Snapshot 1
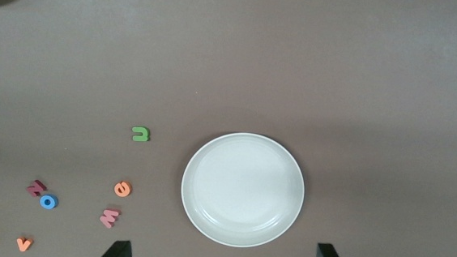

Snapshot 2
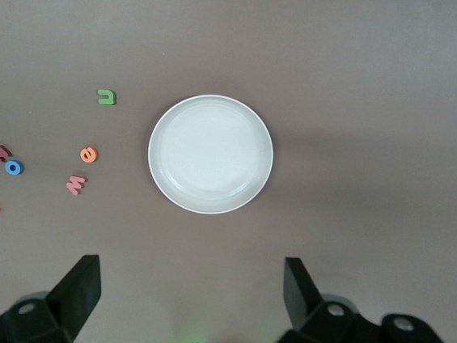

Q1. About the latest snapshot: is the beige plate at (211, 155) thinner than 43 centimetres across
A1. yes

